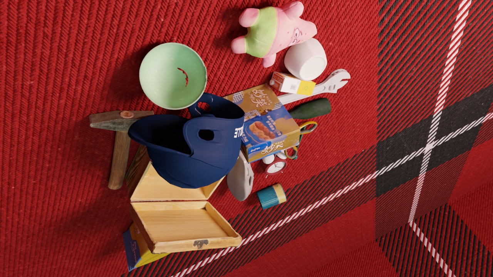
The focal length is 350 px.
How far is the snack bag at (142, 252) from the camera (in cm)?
127.1
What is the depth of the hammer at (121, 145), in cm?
99.2
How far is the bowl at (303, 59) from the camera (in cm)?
97.9
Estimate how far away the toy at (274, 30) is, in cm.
85.7
